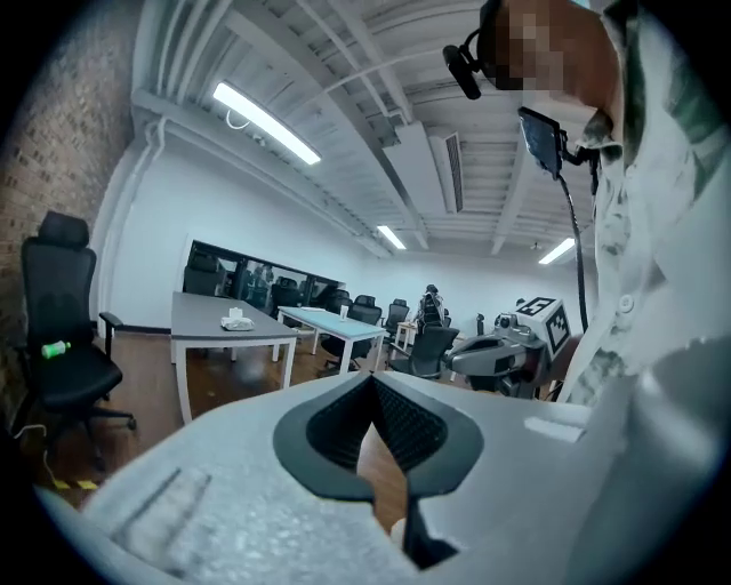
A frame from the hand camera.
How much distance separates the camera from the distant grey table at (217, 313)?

about 3.4 feet

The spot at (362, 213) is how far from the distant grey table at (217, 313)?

about 11.0 feet

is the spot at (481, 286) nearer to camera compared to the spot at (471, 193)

no

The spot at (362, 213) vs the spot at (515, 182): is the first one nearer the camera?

no

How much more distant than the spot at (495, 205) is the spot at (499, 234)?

about 1.1 feet

